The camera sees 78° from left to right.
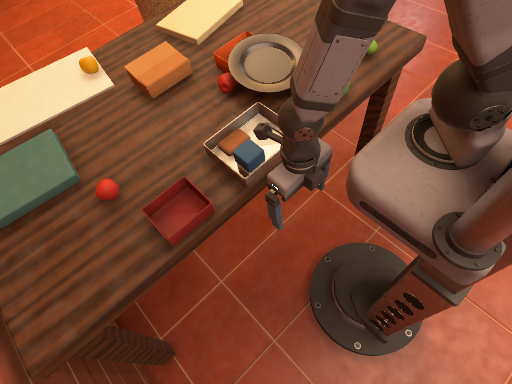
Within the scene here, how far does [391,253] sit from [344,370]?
21.47 inches

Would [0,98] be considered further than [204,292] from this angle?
No

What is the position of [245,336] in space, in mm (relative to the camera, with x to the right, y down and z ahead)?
(-46, 636, 1385)

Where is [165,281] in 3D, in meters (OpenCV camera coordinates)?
(-0.446, 0.441, 1.551)

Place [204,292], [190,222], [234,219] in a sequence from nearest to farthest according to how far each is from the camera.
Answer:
1. [190,222]
2. [204,292]
3. [234,219]

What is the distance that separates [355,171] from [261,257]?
1.087m

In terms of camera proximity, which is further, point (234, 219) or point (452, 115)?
point (234, 219)

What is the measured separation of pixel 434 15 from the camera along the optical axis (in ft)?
7.811

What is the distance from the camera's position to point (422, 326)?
52.38 inches

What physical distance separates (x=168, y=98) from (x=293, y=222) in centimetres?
89.0

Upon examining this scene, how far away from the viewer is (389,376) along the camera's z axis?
4.112 ft

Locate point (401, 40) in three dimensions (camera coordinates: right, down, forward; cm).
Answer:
(50.6, -52.7, 109.4)

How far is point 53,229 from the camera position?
2.798 ft

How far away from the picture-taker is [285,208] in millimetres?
1684

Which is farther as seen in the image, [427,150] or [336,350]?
[336,350]

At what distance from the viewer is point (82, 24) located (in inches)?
112.53

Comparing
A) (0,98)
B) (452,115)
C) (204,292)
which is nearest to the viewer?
(452,115)

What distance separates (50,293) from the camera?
2.496 feet

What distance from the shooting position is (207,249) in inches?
63.49

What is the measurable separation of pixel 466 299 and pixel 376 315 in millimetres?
549

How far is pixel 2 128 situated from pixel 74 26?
92.07 inches

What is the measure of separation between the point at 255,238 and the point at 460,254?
1.217m

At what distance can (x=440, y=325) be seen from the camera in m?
1.325
